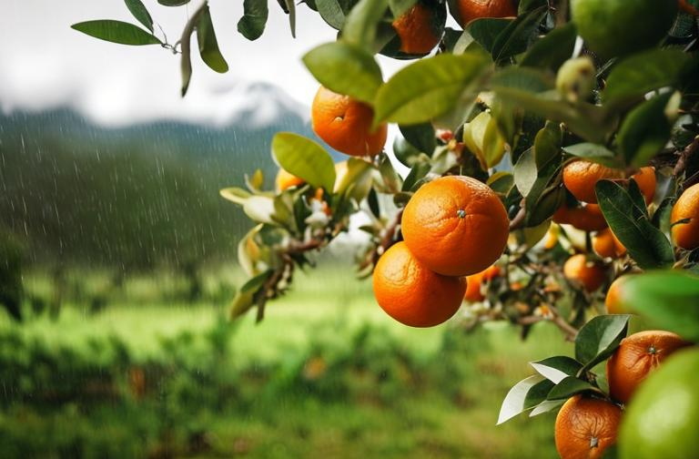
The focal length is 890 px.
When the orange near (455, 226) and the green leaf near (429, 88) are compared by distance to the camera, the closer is the green leaf.
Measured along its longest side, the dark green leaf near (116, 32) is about 7.2 cm.
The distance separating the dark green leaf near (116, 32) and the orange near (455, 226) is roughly 30.3 cm.
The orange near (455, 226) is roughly 7.3 cm across.
